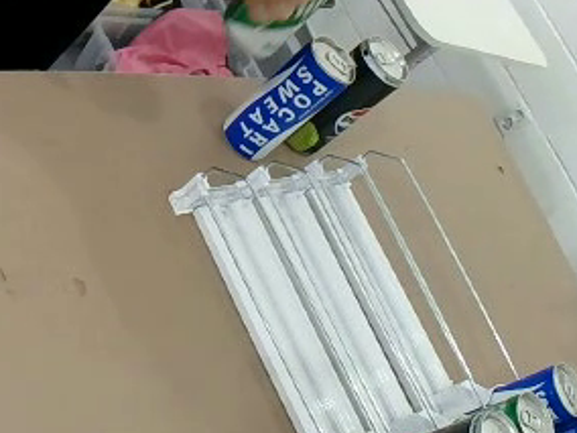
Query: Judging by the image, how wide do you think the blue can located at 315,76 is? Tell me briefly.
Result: Around 4.8 centimeters across.
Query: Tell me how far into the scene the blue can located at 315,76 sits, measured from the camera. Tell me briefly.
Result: Approximately 60.6 centimeters.
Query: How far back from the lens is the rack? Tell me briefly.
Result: Roughly 64.6 centimeters from the viewpoint.
